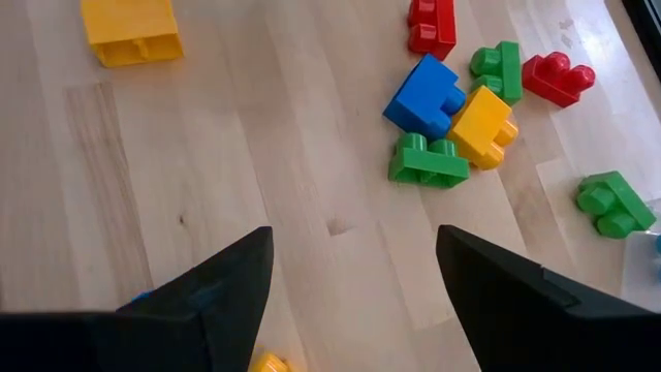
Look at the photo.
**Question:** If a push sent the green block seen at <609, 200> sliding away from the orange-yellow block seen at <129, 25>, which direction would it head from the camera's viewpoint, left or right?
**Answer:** Right.

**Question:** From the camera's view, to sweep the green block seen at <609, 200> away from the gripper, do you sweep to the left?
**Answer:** No.

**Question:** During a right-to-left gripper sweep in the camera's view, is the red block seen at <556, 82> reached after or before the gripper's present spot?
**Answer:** Before.

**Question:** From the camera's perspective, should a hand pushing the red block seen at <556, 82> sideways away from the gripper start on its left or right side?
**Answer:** Left.

